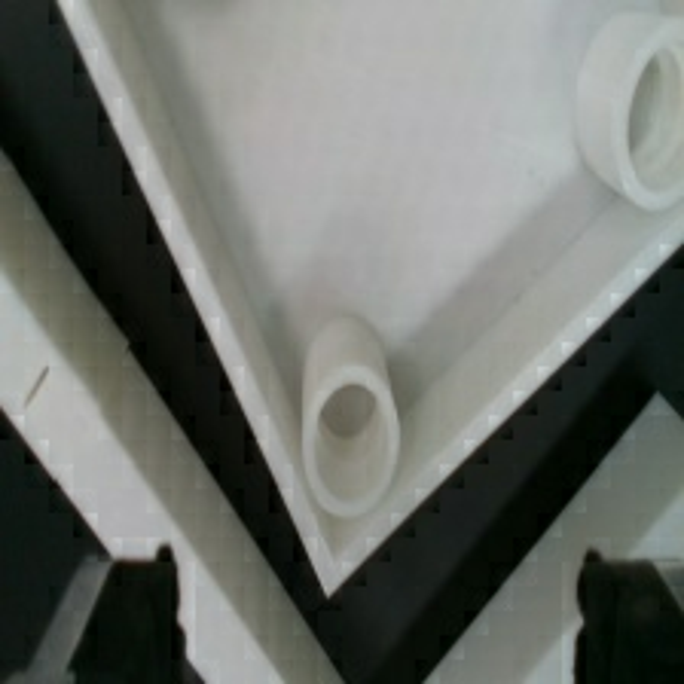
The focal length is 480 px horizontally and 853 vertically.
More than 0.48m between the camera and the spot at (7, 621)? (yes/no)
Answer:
no
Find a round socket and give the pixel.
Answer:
(343, 429)
